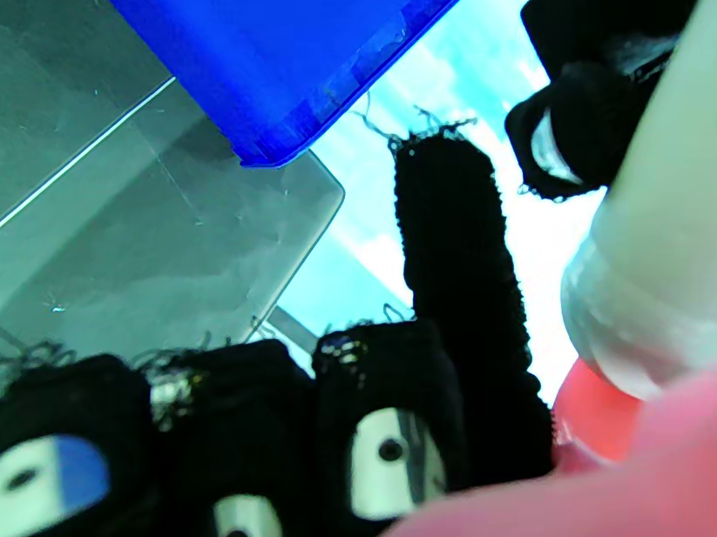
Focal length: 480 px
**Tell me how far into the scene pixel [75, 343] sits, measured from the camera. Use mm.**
422 millimetres

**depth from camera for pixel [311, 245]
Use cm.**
55.0 centimetres

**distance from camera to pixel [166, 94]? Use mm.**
483 millimetres

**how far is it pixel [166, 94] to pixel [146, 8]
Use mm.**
134 millimetres

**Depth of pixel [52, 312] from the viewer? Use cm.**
41.8 centimetres

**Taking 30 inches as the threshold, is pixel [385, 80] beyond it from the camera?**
No

